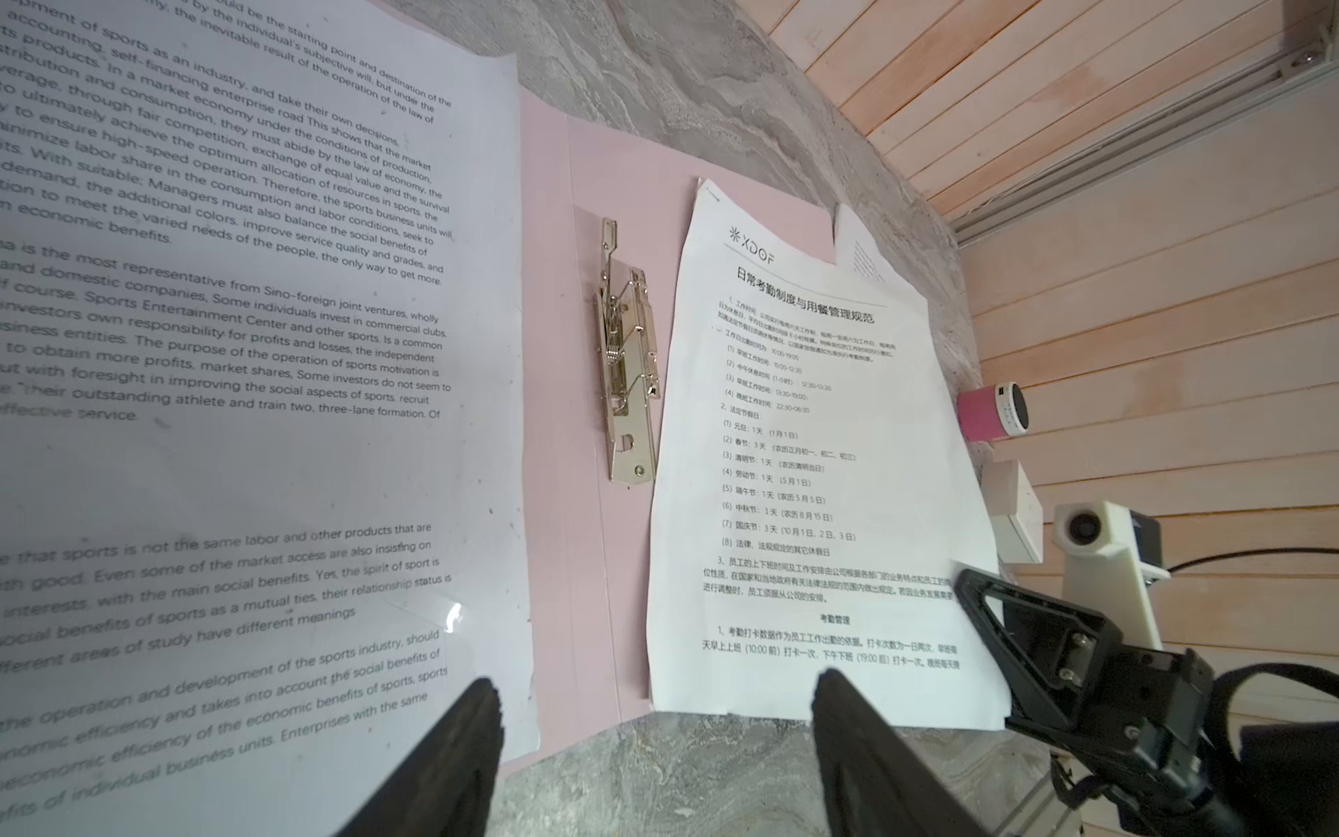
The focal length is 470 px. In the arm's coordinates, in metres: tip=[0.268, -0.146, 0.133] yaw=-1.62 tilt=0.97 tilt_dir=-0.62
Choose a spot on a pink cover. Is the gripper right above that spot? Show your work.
Pink cover: at (593, 172)
Where the gripper would land: (462, 648)
Offset right in the picture ~ 0.046 m
Offset up in the picture ~ 0.239 m
Picture right, in the arm's axes = (cos(yaw), sin(yaw)) = (cos(-1.62), sin(-1.62)) = (-0.049, -0.999)
Picture up, in the arm's axes = (-sin(yaw), cos(yaw)) = (0.999, -0.049)
Move = offset right * picture right + offset up * picture up = 0.046 * (-0.049, -0.999) + 0.239 * (0.999, -0.049) = (0.237, -0.058) m
New position = tip + move = (0.268, -0.146) + (0.237, -0.058) = (0.505, -0.204) m
Length of the move = sqrt(0.237**2 + (-0.058)**2) = 0.244 m
Lined up (within 0.02 m)? 0.244 >= 0.02, so no
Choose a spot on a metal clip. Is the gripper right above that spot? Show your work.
Metal clip: at (630, 367)
Where the gripper would land: (462, 648)
Offset right in the picture ~ 0.068 m
Offset up in the picture ~ 0.124 m
Picture right, in the arm's axes = (cos(yaw), sin(yaw)) = (cos(-1.62), sin(-1.62)) = (-0.049, -0.999)
Picture up, in the arm's axes = (-sin(yaw), cos(yaw)) = (0.999, -0.049)
Move = offset right * picture right + offset up * picture up = 0.068 * (-0.049, -0.999) + 0.124 * (0.999, -0.049) = (0.121, -0.074) m
New position = tip + move = (0.268, -0.146) + (0.121, -0.074) = (0.389, -0.220) m
Length of the move = sqrt(0.121**2 + (-0.074)**2) = 0.142 m
Lined up (within 0.02 m)? 0.142 >= 0.02, so no
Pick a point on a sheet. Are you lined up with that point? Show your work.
Sheet: at (820, 521)
Where the gripper would land: (462, 648)
Offset right in the picture ~ 0.220 m
Offset up in the picture ~ 0.059 m
Picture right, in the arm's axes = (cos(yaw), sin(yaw)) = (cos(-1.62), sin(-1.62)) = (-0.049, -0.999)
Picture up, in the arm's axes = (-sin(yaw), cos(yaw)) = (0.999, -0.049)
Move = offset right * picture right + offset up * picture up = 0.220 * (-0.049, -0.999) + 0.059 * (0.999, -0.049) = (0.048, -0.223) m
New position = tip + move = (0.268, -0.146) + (0.048, -0.223) = (0.316, -0.369) m
Length of the move = sqrt(0.048**2 + (-0.223)**2) = 0.228 m
Lined up (within 0.02 m)? 0.228 >= 0.02, so no
